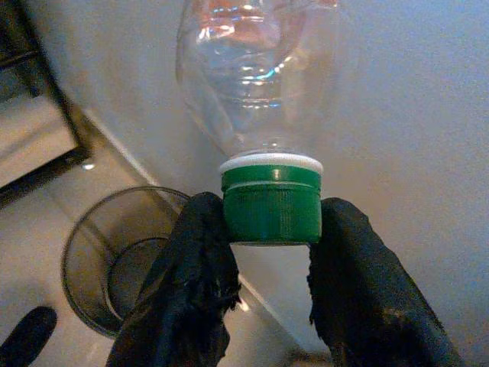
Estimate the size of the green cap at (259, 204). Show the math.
Physical size ≈ 2.5 cm
Opposite edges: (224, 205), (319, 204)
Size in pixels = √((319 − 224)² + (205 − 204)²) = 95 px
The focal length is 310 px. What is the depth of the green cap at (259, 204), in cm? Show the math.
Depth = focal length × physical size ÷ size in pixels = 310 × 2.5 ÷ 95 = 8.2 cm
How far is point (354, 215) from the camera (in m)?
0.081
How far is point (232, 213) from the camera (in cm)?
8.1
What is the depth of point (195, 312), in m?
0.063
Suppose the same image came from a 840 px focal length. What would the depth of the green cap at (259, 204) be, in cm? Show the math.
Depth = focal length × physical size ÷ size in pixels = 840 × 2.5 ÷ 95 = 22.1 cm
